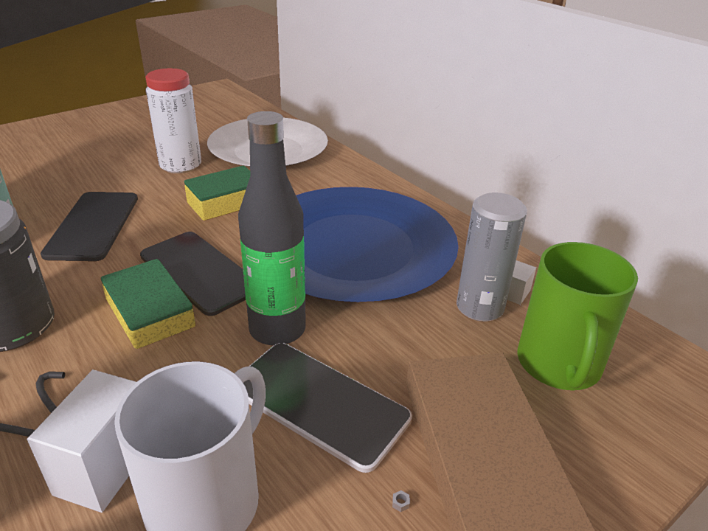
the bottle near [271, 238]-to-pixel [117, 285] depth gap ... 0.099 m
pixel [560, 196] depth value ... 0.872 m
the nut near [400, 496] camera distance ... 0.475 m
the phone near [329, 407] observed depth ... 0.540 m
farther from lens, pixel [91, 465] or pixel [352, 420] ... Pixel [352, 420]
